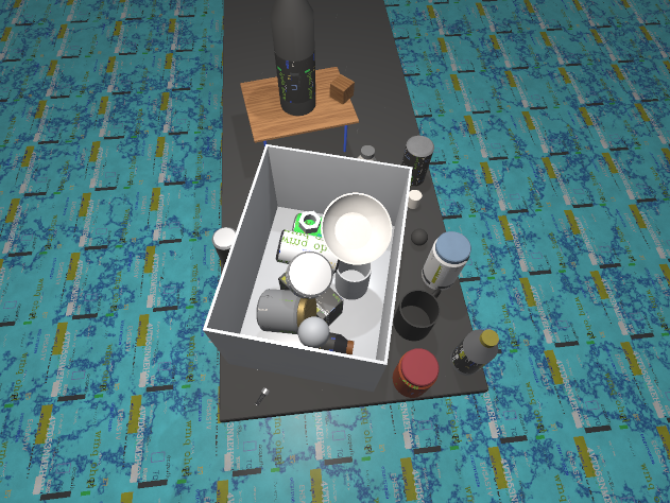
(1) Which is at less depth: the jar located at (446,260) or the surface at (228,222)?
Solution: The jar located at (446,260) is closer.
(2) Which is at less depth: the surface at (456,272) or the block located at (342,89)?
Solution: The surface at (456,272) is closer.
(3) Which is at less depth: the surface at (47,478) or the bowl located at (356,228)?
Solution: The bowl located at (356,228) is closer.
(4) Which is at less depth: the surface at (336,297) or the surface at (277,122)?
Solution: The surface at (336,297) is closer.
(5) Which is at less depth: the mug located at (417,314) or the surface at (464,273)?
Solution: The mug located at (417,314) is closer.
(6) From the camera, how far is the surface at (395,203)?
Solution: Somewhere near 982 mm.
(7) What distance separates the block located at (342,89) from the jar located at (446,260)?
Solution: It comes to 489 mm.
